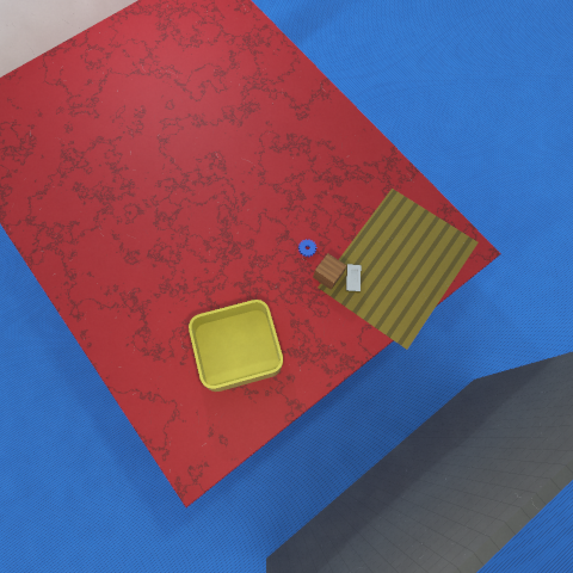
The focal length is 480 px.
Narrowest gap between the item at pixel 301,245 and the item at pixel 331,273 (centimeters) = 3.1 cm
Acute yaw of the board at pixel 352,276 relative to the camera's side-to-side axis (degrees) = 86°
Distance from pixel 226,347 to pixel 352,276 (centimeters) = 34.9 cm
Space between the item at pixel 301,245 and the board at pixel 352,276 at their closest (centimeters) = 8.2 cm
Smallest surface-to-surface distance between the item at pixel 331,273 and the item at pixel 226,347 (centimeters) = 14.2 cm
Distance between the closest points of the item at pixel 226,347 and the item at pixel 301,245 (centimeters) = 16.8 cm
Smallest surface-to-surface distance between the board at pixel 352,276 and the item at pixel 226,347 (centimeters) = 19.5 cm
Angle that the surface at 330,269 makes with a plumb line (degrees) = 90°
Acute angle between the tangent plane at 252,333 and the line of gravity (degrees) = 90°
